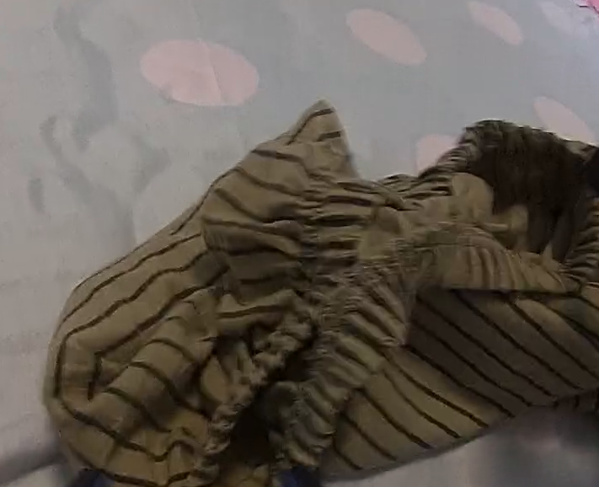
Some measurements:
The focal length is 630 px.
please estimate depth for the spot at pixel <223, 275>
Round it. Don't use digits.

Twenty-one centimetres.

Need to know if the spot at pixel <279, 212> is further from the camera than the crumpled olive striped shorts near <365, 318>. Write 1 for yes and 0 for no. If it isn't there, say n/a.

1

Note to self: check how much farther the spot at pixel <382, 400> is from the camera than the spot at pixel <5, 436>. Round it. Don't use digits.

Three centimetres.

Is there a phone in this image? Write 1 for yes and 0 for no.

0

